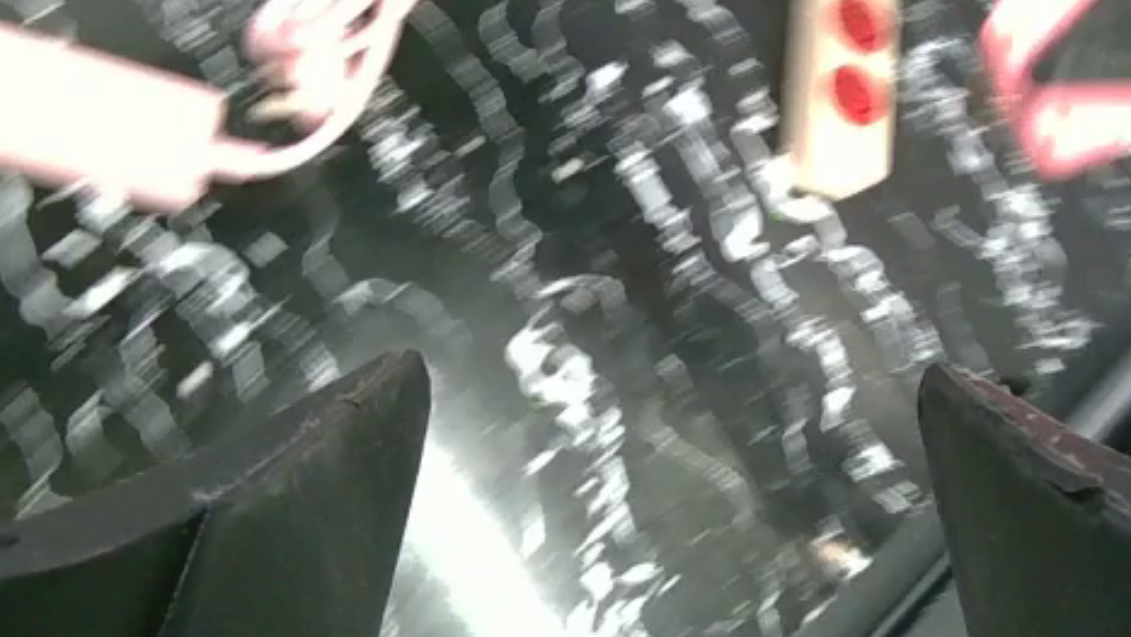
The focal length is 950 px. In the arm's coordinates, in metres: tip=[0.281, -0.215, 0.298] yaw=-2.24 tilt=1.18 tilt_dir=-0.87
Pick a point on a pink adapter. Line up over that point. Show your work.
Pink adapter: pixel (44, 107)
Going straight down, the gripper lands at: (372, 462)
Gap right in the image ≈ -0.133 m
Gap up in the image ≈ 0.117 m
Image right, in the arm's axes = (cos(yaw), sin(yaw)) = (cos(-2.24), sin(-2.24)) = (-0.620, -0.784)
Image up, in the arm's axes = (-sin(yaw), cos(yaw)) = (0.784, -0.620)
Move = gap right * image right + gap up * image up = -0.133 * (-0.620, -0.784) + 0.117 * (0.784, -0.620) = (0.174, 0.032) m
New position = tip + move = (0.281, -0.215) + (0.174, 0.032) = (0.455, -0.183) m
Distance to move = sqrt(0.174^2 + 0.032^2) = 0.177 m
Lined up already (within 0.02 m)? 0.177 >= 0.02, so no
